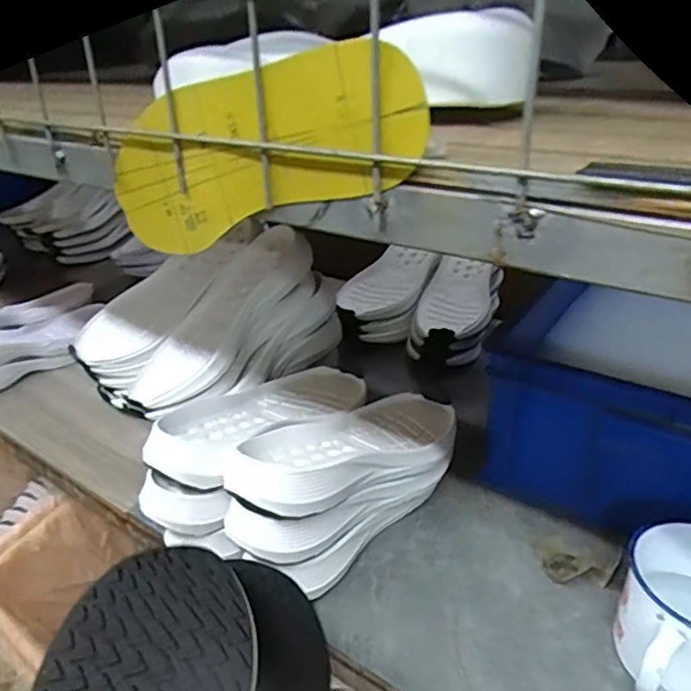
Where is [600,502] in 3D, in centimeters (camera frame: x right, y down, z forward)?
(24.9, 15.3, 57.9)

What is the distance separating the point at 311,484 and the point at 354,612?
131 mm

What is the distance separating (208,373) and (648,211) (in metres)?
0.525

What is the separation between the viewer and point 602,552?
55.8 centimetres

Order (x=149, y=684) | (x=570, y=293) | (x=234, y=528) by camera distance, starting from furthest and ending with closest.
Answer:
(x=570, y=293) > (x=234, y=528) > (x=149, y=684)

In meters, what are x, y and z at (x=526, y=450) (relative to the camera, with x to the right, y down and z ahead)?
(0.183, 0.106, 0.601)

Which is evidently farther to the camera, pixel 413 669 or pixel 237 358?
pixel 237 358

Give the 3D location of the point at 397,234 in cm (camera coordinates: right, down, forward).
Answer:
(2.4, -5.2, 27.8)

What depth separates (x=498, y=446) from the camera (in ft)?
2.032

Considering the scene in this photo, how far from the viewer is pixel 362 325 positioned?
88.9 centimetres

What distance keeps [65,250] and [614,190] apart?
129.4 centimetres

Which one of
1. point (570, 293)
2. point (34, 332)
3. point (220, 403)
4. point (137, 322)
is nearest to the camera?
point (220, 403)

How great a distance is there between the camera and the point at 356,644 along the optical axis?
0.487m

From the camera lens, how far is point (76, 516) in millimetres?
1215

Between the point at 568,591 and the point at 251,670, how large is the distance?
1.087ft

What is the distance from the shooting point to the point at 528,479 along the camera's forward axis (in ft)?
2.020

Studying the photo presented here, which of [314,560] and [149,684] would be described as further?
[314,560]

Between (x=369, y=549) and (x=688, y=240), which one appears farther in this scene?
(x=369, y=549)

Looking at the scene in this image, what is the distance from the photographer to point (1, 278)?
1181mm

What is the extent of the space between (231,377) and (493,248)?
482 millimetres

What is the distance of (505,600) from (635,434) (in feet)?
0.617

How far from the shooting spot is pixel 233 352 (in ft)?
2.250

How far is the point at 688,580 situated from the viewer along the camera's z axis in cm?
47.4
